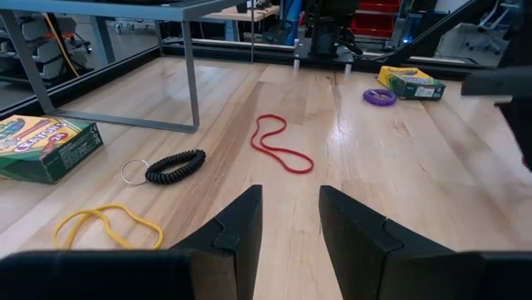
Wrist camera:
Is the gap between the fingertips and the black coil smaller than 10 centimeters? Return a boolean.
False

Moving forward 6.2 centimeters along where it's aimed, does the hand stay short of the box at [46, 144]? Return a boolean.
True

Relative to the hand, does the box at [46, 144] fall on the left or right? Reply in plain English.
The answer is left.

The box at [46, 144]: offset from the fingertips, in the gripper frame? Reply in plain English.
Move the gripper 21.6 centimeters to the left, 2.2 centimeters down and 13.7 centimeters forward.

